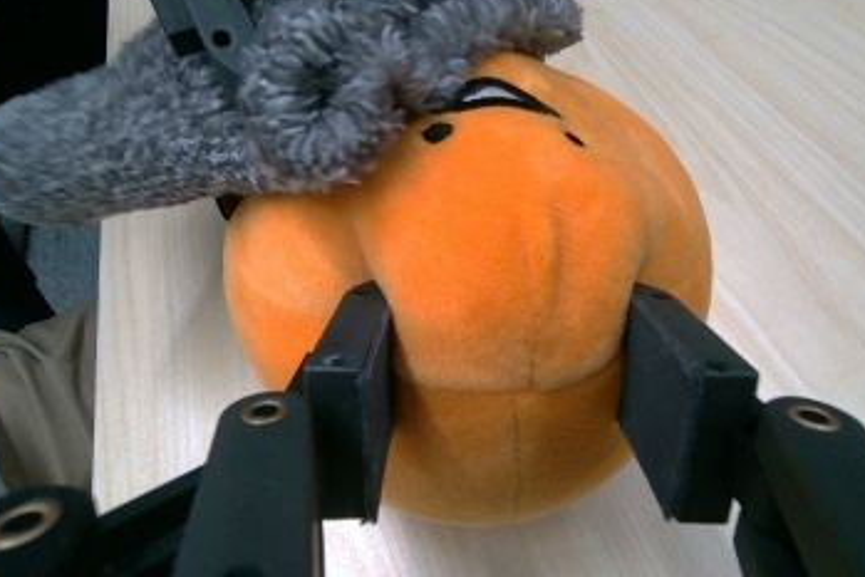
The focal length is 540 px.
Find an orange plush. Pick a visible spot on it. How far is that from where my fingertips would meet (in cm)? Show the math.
Where the fingertips would meet: at (493, 311), depth ≈ 11.2 cm
Orange plush: at (526, 209), depth ≈ 7.8 cm
Forward = object depth - fingertip depth = 7.8 - 11.2 = -3.4 cm
Right of the fingertips ≈ 0.2 cm
Down from the fingertips ≈ -1.7 cm
Total distance = √(forward² + right² + down²) = √((-3.4)² + 0.2² + (-1.7)²) = 3.8 cm
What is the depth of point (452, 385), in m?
0.080
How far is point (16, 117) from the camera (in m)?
0.122
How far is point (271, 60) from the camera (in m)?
0.091
